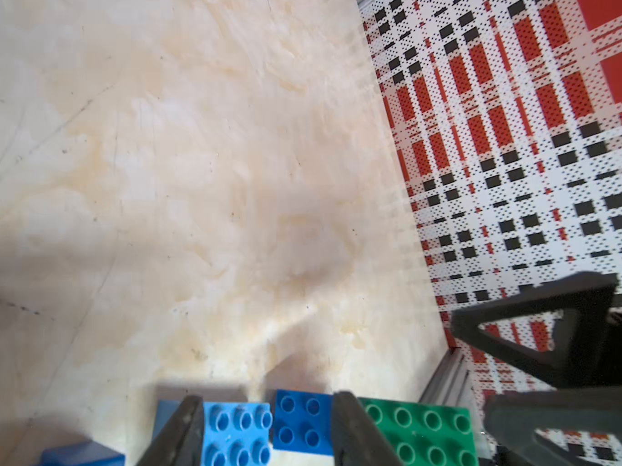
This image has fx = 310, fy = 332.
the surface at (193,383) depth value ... 16.4 cm
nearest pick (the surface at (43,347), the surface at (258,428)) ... the surface at (43,347)
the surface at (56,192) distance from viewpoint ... 12.7 cm
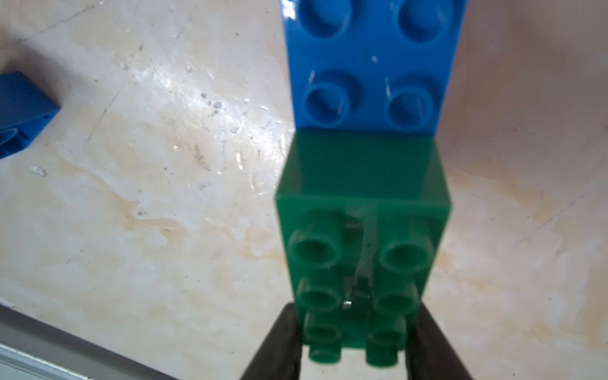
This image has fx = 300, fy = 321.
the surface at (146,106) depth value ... 13.9 cm
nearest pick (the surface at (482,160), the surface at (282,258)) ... the surface at (482,160)
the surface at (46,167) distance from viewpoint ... 16.3 cm
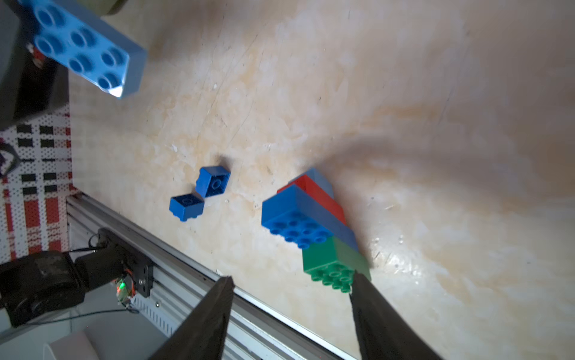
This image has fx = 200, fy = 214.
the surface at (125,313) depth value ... 44.3 cm
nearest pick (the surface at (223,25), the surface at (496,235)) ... the surface at (496,235)
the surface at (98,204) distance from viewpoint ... 48.3 cm
